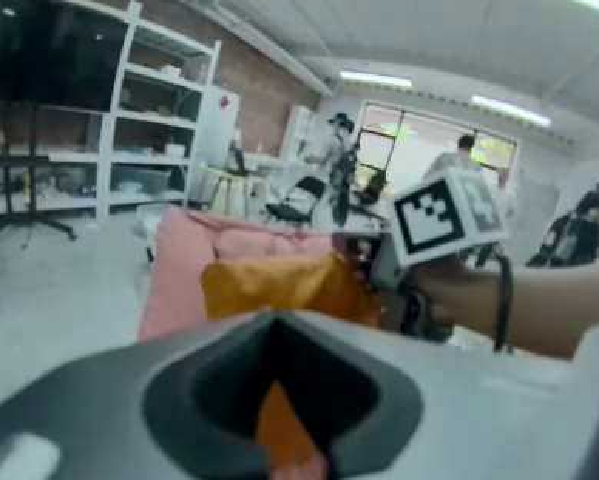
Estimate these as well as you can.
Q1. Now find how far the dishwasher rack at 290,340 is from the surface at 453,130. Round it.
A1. I can't spot any dishwasher rack.

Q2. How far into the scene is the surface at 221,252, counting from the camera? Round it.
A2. 48 cm

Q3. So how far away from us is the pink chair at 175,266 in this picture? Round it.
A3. 39 cm

